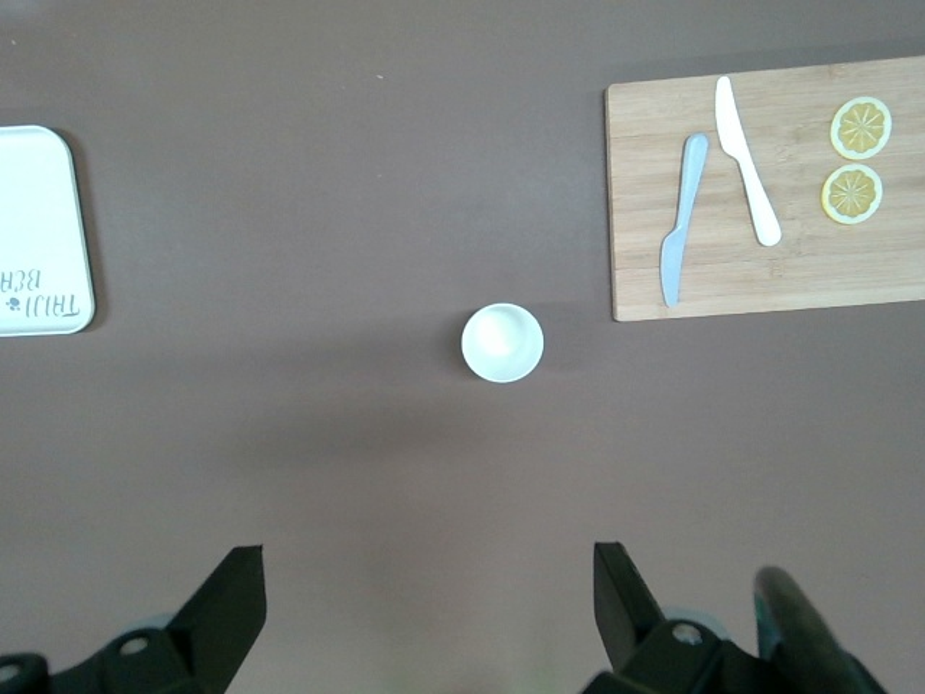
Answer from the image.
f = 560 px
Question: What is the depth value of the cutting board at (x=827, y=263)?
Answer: 57.8 centimeters

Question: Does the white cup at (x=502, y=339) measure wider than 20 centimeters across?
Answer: nope

